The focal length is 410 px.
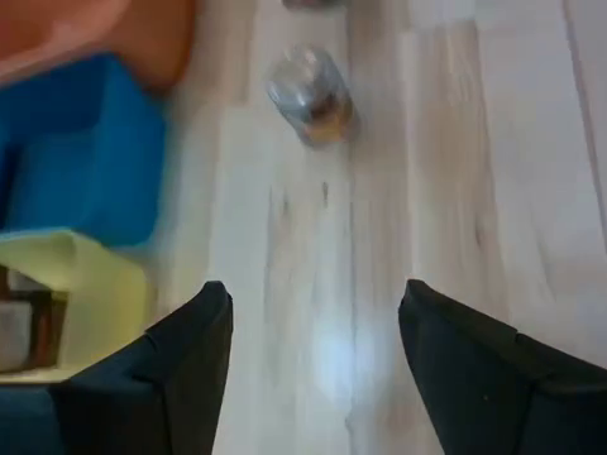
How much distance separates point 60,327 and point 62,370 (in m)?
0.062

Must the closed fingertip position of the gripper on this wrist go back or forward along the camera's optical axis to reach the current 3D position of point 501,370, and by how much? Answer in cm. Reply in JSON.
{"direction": "back", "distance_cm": 4.4}

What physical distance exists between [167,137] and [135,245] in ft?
0.309

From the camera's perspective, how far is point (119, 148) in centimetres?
27.1

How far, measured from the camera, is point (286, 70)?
229mm

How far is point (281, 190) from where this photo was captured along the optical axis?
0.280 meters

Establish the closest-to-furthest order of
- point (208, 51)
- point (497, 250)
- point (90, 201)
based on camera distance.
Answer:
1. point (497, 250)
2. point (90, 201)
3. point (208, 51)

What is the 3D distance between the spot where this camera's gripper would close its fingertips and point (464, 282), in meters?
0.142

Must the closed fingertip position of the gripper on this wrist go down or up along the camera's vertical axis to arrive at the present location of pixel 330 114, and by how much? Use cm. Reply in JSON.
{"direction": "up", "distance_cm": 8.7}

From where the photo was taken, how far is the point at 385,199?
25.3 centimetres

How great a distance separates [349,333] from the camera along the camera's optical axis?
237mm

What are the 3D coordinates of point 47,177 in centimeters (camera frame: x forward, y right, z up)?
(36.6, -24.0, 4.7)

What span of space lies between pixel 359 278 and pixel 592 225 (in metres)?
0.120

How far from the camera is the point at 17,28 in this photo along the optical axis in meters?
0.392

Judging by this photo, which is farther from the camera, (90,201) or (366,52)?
(366,52)

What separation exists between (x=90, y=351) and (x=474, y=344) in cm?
23.3

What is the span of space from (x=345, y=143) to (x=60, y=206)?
0.849ft

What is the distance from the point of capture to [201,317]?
80 millimetres

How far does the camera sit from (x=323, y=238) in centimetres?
26.0

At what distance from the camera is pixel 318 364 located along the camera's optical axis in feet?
0.780

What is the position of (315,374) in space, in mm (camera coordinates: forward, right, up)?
(237, 7, -85)

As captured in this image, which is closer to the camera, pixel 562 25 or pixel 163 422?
pixel 163 422

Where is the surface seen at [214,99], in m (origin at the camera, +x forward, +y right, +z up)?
(0.326, -0.072, 0.103)

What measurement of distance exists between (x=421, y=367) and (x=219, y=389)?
45 millimetres

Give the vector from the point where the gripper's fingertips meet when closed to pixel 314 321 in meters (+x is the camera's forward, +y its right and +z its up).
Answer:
(0.136, 0.003, -0.036)

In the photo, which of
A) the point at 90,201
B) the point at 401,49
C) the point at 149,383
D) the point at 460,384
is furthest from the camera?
the point at 401,49

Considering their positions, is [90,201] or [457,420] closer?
[457,420]
